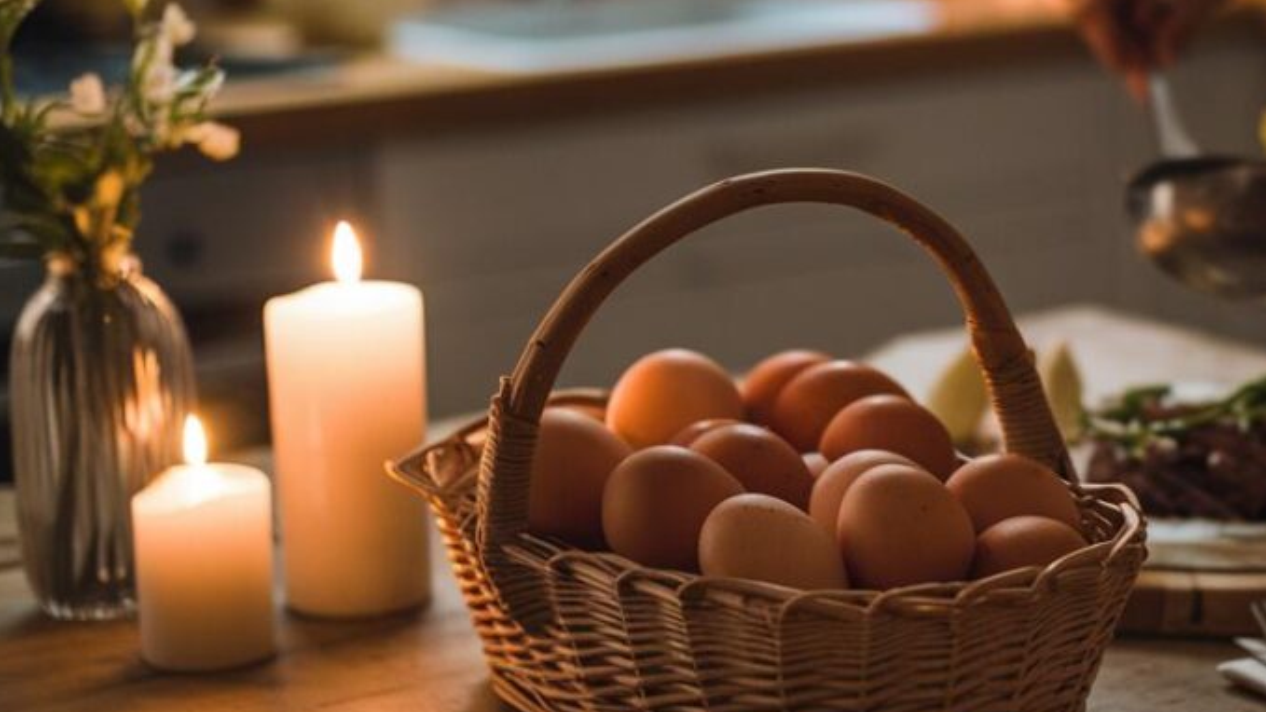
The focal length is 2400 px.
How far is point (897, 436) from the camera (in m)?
1.080
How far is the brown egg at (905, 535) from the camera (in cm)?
96.8
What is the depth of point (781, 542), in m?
0.955
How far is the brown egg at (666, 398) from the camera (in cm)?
114.2
